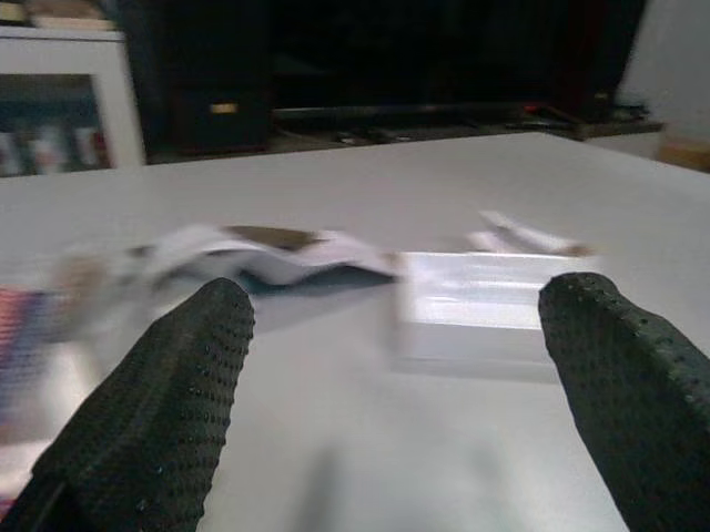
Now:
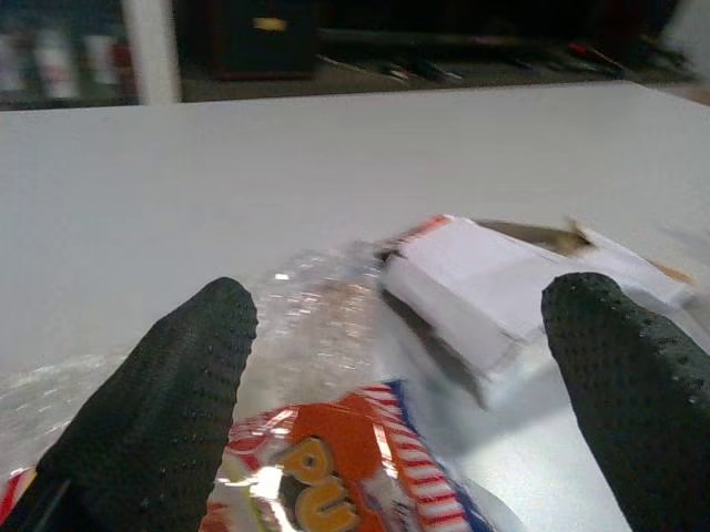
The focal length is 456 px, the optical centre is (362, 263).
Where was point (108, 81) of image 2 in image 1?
[90, 159]
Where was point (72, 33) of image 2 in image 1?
[66, 128]
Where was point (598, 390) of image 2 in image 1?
on the gripper
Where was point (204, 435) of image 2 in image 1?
on the gripper
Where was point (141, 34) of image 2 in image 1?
[113, 123]
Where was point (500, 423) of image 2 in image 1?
hidden
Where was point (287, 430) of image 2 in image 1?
out of view
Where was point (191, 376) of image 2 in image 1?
on the gripper
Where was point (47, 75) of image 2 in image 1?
[42, 160]
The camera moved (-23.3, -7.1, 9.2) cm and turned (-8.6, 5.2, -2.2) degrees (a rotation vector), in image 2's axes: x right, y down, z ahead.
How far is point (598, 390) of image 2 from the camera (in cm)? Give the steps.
In image 1: it moves with the camera, so can't triangulate
Estimated depth ≈ 7.9 cm
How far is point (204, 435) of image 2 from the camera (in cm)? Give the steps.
In image 1: it moves with the camera, so can't triangulate
Estimated depth ≈ 7.3 cm
